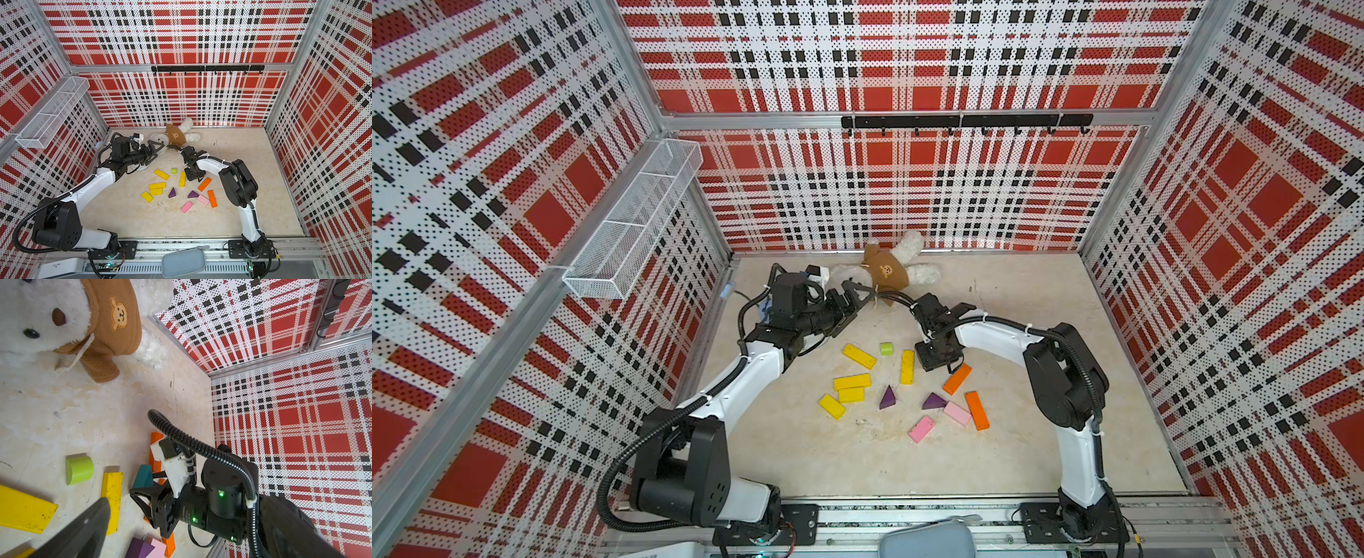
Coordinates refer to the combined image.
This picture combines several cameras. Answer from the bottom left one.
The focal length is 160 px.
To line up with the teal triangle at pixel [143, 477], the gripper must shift left.
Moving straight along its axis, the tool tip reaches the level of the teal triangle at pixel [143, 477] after 17.2 cm.
